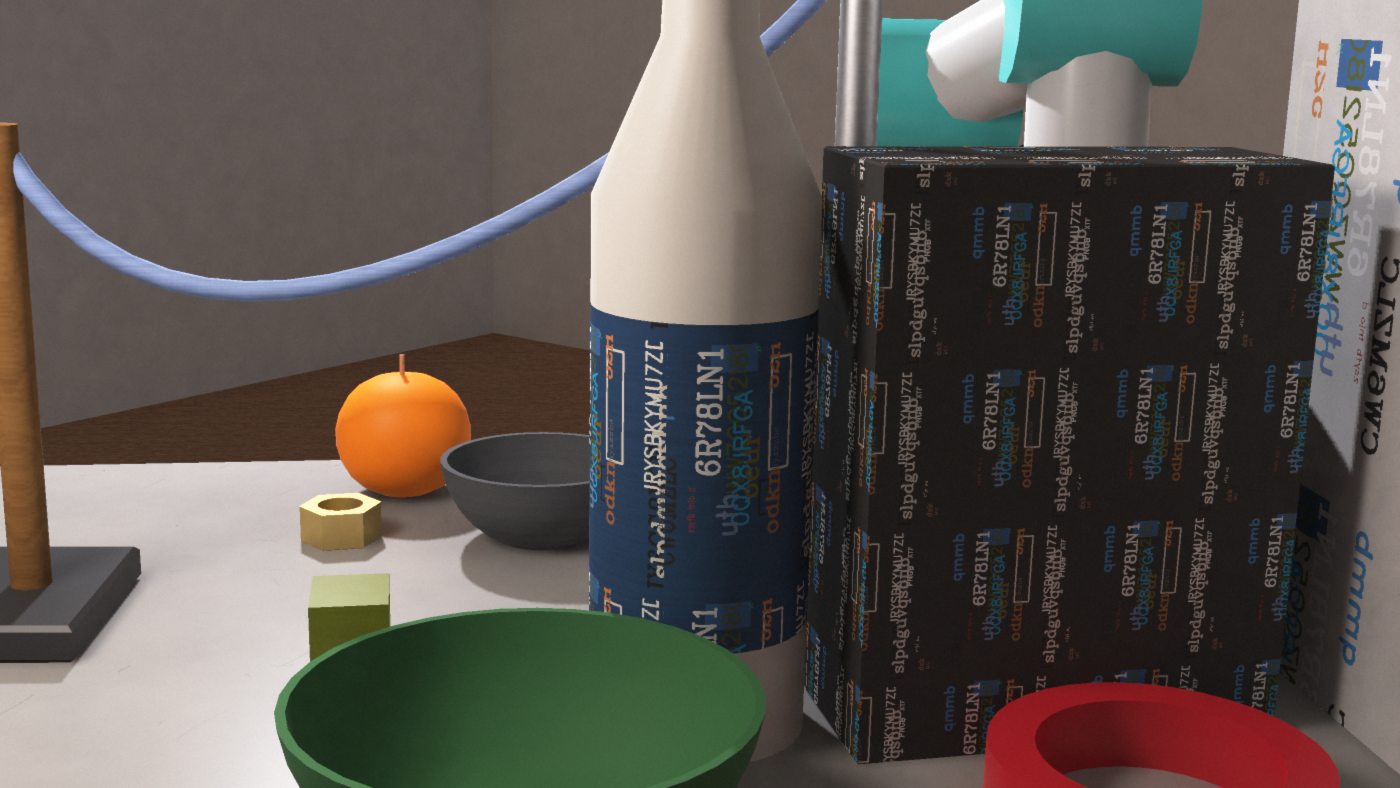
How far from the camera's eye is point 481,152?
16.490 feet

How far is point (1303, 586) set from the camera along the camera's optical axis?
614mm

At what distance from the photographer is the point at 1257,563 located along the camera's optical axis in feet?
1.857

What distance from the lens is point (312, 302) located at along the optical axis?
15.033ft

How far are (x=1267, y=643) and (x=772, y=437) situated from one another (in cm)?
19.6

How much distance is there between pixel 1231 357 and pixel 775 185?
0.165m

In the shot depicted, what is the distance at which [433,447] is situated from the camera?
80.7 centimetres

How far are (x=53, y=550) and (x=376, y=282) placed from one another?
19.5cm

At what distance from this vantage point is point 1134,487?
21.60 inches

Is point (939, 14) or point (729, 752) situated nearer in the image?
point (729, 752)

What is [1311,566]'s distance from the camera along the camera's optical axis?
60.8 centimetres

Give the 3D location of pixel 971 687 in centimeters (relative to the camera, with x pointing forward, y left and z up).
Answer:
(55.3, -9.1, -9.9)

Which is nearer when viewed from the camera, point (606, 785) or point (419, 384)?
point (606, 785)

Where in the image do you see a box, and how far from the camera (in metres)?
(1054, 428), 0.537 metres

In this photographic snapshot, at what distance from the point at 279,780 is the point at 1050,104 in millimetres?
508

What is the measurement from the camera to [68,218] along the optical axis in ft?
2.048

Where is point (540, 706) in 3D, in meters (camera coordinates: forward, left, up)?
(0.538, 0.052, -0.102)

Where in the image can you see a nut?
(340, 521)

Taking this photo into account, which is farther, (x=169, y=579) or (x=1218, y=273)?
(x=169, y=579)
